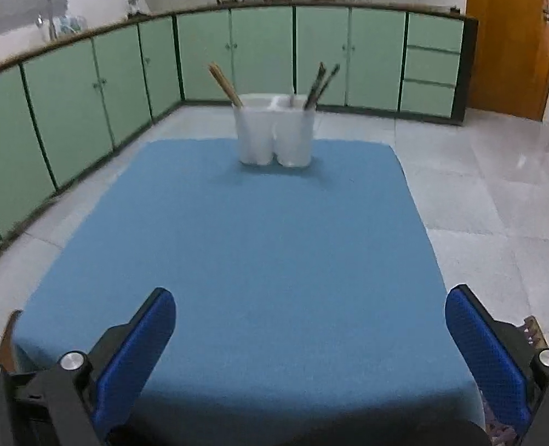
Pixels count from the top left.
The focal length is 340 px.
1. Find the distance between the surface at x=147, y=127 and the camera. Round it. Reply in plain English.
The camera sees the surface at x=147, y=127 at a depth of 7 ft.
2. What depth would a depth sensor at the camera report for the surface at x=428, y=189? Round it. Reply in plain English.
From the viewpoint of this photo, the surface at x=428, y=189 is 5 ft away.
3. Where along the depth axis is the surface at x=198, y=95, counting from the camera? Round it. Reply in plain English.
The estimated depth of the surface at x=198, y=95 from the camera is 8 ft.
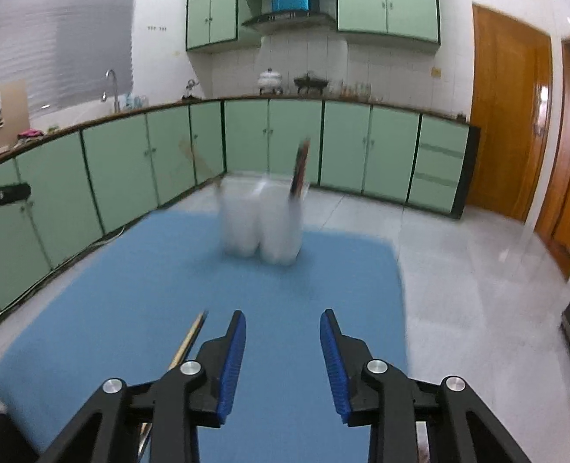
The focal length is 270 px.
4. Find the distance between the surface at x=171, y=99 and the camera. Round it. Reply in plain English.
The camera sees the surface at x=171, y=99 at a depth of 7 ft.
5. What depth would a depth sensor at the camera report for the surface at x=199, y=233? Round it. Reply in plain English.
From the viewpoint of this photo, the surface at x=199, y=233 is 2 ft away.
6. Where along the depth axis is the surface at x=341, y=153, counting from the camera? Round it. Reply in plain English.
The estimated depth of the surface at x=341, y=153 from the camera is 7 ft.
